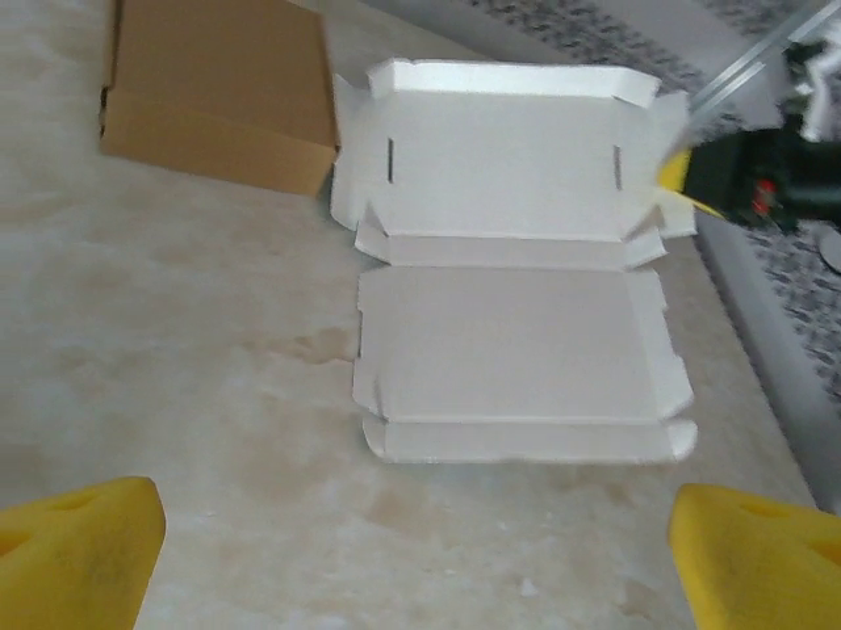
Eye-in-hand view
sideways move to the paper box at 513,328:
right by 7 cm
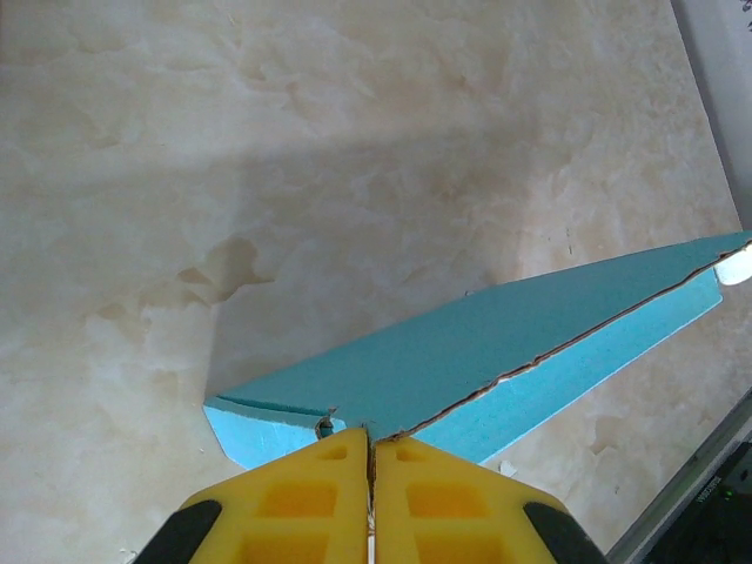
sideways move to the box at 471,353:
right by 3 cm
